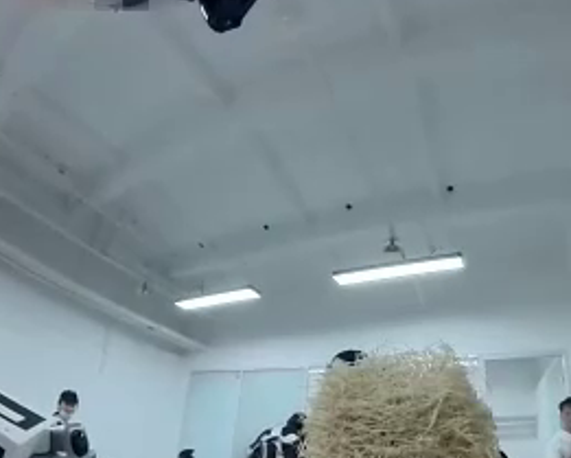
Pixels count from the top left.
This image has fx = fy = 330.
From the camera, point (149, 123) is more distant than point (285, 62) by two feet.
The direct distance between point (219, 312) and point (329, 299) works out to seven feet.
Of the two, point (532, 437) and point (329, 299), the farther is point (329, 299).
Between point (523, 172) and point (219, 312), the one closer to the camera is point (523, 172).
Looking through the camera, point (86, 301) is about fifteen feet away.
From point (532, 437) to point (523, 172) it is nine feet.
